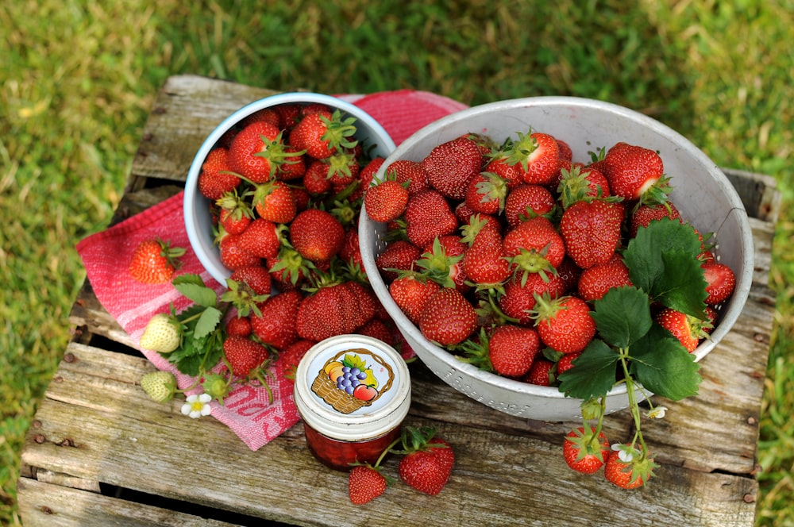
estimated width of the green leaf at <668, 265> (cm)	5.1
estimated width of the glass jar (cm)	7.9
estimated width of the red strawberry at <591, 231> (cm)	4.1
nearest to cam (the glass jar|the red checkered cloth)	glass jar
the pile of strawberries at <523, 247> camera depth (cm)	73.5
